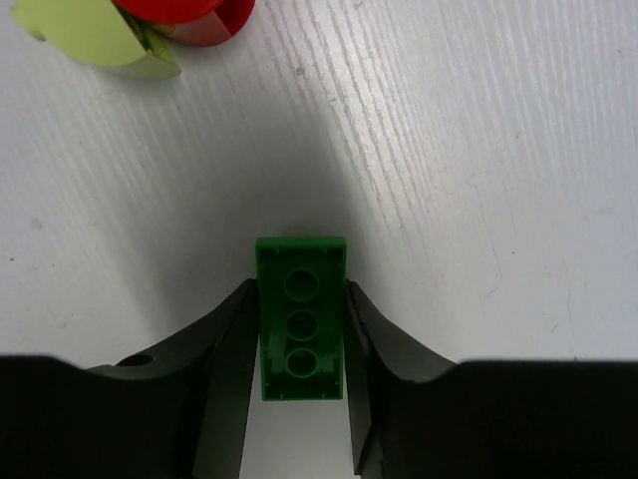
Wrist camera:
Where along the depth axis is the spot at pixel (417, 155), counting from the camera?
Answer:
5.4 in.
Please tell me the depth of the spot at pixel (114, 180) as seen from the camera.
Answer:
5.4 in.
I want to know how far the spot at pixel (617, 249) is from the camera.
Answer:
5.9 in.
does the spot at pixel (406, 275) exceed 3 in in distance from the camera
Answer:
Yes.
How far is the spot at pixel (617, 249) located from the spot at pixel (114, 180)?
Answer:
7.5 in.
How far from the camera would you say the spot at pixel (352, 205) is?
Answer:
5.6 in.
How much distance separates the camera from the spot at pixel (134, 325)?
Answer:
6.0 in.
What's the 3D distance the spot at pixel (352, 205) to the spot at pixel (124, 169)?
Answer:
3.2 in.
